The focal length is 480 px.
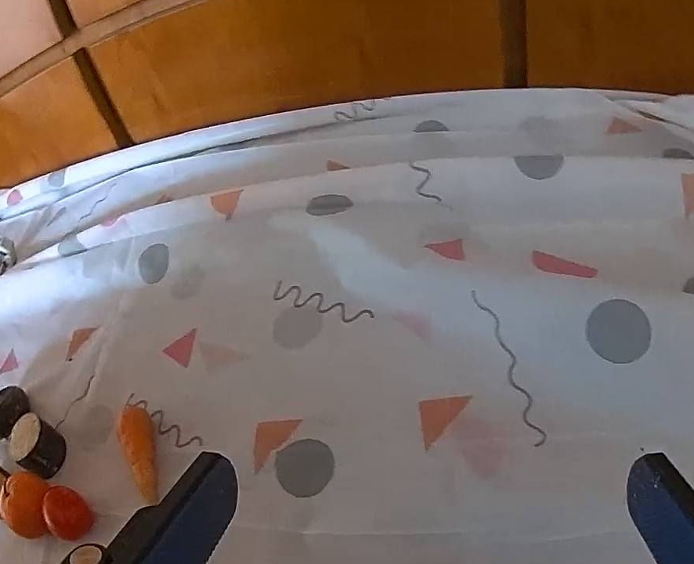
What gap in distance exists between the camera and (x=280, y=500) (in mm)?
210

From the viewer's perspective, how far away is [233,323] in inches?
11.56

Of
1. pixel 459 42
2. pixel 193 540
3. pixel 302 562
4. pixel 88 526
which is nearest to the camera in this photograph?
pixel 193 540

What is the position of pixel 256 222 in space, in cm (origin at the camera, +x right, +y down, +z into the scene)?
(-6.2, -4.1, 32.4)

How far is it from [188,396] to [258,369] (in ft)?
0.15

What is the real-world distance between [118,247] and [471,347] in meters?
0.28

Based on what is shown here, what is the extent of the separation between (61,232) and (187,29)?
0.752 feet

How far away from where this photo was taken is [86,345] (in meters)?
0.32

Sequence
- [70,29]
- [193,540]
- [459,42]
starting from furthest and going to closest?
[70,29], [459,42], [193,540]

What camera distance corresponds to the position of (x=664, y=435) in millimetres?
174

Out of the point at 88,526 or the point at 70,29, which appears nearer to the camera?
the point at 88,526

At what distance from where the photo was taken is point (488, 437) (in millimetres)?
204

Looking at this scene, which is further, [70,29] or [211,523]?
[70,29]

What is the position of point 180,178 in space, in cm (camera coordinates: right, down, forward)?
(-14.7, -9.0, 39.8)

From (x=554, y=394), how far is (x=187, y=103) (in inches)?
15.51

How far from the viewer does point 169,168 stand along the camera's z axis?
40.8 cm

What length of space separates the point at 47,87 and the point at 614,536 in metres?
0.59

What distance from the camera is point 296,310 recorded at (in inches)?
11.31

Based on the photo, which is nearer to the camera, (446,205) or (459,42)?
(446,205)

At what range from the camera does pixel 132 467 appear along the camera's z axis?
23.0cm

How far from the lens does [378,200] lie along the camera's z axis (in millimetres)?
302

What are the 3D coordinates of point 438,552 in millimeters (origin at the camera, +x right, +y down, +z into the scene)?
(35, 113, 176)

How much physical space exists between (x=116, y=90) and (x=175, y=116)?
71 millimetres
